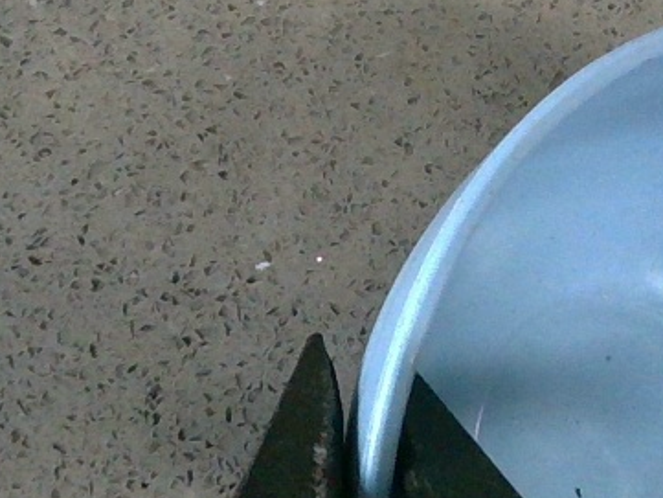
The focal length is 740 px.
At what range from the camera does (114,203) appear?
16.5 centimetres

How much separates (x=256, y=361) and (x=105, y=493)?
40 millimetres

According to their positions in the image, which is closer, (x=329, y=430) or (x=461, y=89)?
(x=329, y=430)

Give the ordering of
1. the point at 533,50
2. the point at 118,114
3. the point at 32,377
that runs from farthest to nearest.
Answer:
the point at 533,50 > the point at 118,114 > the point at 32,377

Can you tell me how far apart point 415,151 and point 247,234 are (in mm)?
47

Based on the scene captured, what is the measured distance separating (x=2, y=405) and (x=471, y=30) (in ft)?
0.477

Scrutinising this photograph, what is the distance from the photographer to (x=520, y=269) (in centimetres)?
12.5

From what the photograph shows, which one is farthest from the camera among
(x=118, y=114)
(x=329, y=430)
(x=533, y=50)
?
(x=533, y=50)

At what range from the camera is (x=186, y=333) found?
158 millimetres

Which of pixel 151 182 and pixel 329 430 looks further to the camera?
pixel 151 182

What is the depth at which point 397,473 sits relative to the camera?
7.7 centimetres

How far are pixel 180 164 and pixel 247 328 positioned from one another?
0.042 m

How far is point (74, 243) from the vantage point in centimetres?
16.0

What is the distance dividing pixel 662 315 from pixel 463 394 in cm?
4.2

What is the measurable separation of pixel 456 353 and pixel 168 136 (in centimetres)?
8.9

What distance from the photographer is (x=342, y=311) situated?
6.48 inches

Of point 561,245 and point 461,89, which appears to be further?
point 461,89

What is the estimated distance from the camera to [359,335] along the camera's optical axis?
0.163m

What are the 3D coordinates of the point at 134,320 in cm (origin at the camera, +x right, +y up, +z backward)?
(-4.3, -1.6, -15.7)

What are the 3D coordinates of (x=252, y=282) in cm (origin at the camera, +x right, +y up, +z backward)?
(-1.8, -0.7, -16.4)

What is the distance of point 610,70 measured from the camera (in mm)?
86

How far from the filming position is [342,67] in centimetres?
18.5

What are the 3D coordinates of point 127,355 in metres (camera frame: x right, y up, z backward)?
(-0.044, -0.023, -0.155)
